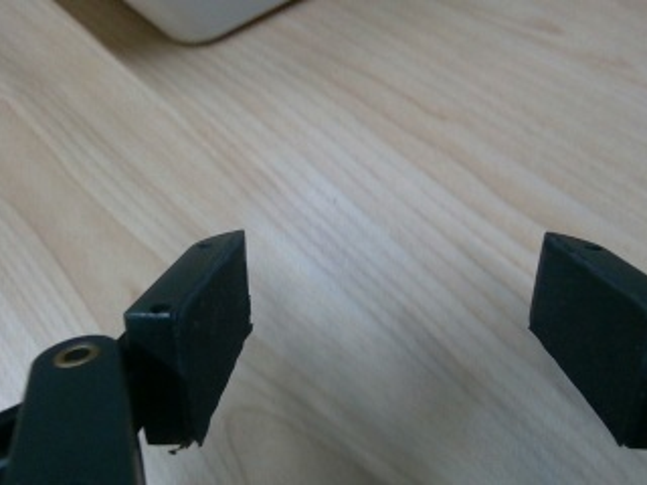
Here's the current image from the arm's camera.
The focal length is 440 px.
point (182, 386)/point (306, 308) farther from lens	point (306, 308)
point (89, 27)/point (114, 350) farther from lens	point (89, 27)
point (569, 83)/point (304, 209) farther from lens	point (569, 83)
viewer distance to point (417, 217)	148 millimetres
